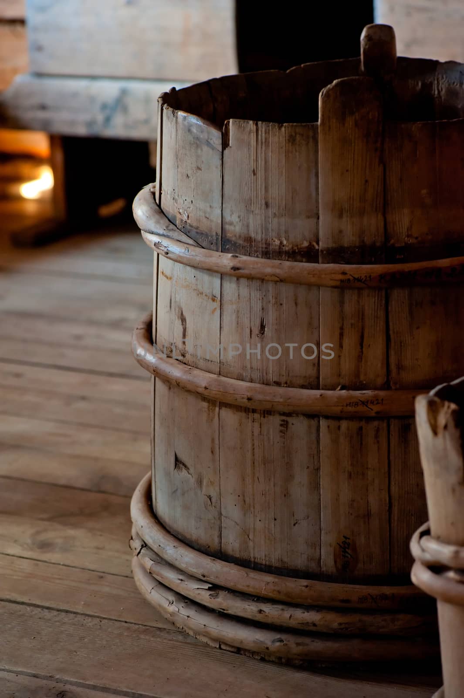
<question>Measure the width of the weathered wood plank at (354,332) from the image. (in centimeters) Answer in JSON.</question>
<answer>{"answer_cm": 7.3}</answer>
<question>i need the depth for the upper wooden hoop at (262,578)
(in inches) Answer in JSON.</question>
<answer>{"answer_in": 64.4}</answer>
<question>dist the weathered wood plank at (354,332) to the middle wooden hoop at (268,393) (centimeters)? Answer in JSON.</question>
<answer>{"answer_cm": 12.5}</answer>
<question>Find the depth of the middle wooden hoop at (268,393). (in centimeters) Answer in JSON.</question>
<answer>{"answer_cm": 157.0}</answer>
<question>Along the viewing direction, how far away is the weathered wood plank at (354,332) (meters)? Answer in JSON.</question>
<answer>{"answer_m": 1.547}</answer>
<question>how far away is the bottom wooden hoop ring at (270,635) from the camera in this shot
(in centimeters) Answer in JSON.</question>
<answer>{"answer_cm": 163.8}</answer>
